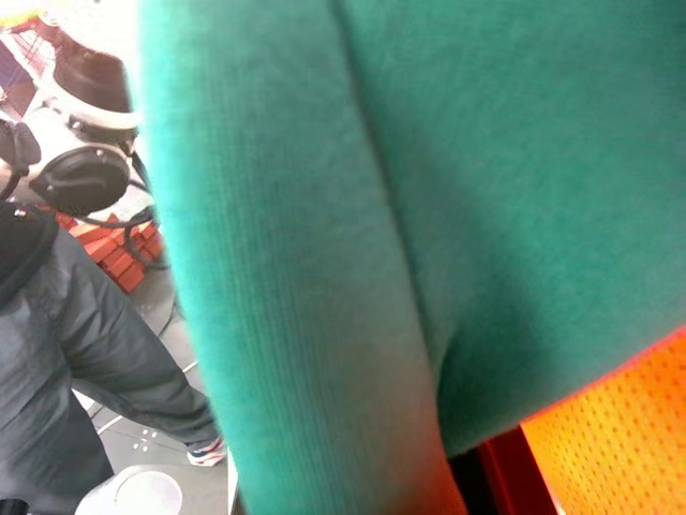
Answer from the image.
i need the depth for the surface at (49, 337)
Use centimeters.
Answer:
63.0
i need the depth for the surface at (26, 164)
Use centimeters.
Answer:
28.0
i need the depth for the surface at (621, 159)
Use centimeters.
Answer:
6.0
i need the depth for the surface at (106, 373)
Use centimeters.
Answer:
78.8
